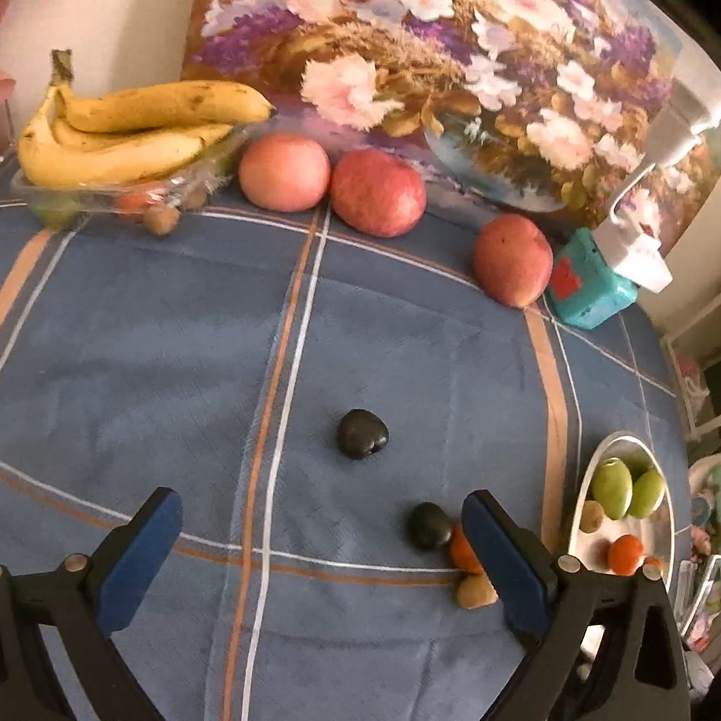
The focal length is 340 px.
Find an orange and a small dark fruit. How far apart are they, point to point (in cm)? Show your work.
Orange: at (463, 557), depth: about 15.3 cm
Small dark fruit: at (362, 434), depth: about 17.0 cm
Offset across the image: about 8.5 cm
Depth offset = 17.0 - 15.3 = 1.7 cm
Straight-line distance = sqrt(offset across the image^2 + depth offset^2) = sqrt(8.5^2 + 1.7^2) = 8.7 cm
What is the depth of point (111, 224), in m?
0.201
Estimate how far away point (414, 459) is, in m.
0.185
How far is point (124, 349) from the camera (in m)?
0.171
